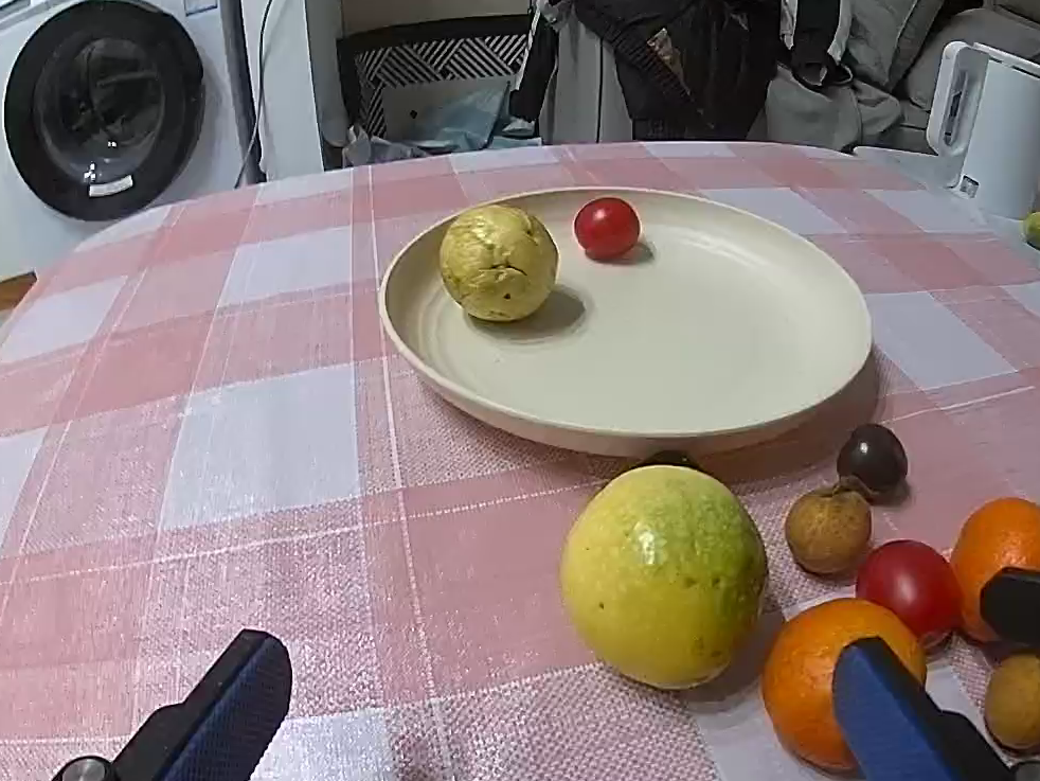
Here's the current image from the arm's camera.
If the image is turned a quarter turn counterclockwise, does the big green-yellow fruit @ (661, 574) end up lower or higher than the white kettle?
lower

If something is placed just left of the yellow guava in the picture, is it on the side of the yellow guava that faces the big green-yellow fruit @ (661, 574)?
no

First claim: the small red tomato @ (609, 227) is closer to the camera than the white kettle. Second claim: the white kettle is closer to the camera than the small red tomato @ (609, 227). Which should be accepted, the second claim or the first claim?
the first claim

If the image were rotated 90 degrees clockwise, would the yellow guava be above or below the white kettle?
above

